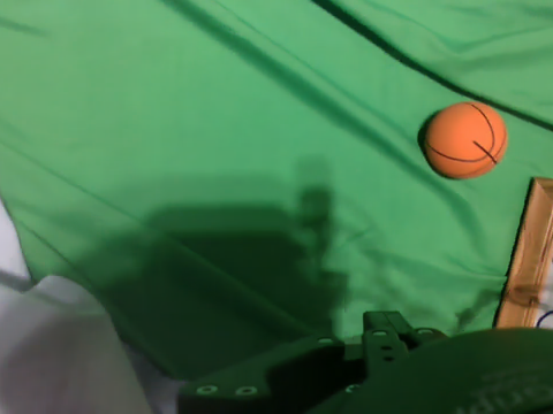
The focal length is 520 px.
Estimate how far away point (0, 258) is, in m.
0.361
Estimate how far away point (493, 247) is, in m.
0.462
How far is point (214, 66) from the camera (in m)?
0.383
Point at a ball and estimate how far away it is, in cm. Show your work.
Location: (467, 130)
Edge pixels: (466, 102), (466, 177)
Size in pixels = 177 − 102 = 75 px
True size ≈ 5.6 cm
Distance from the camera = focal length × true size ÷ size in pixels = 520 × 5.6 ÷ 75 = 38.8 cm
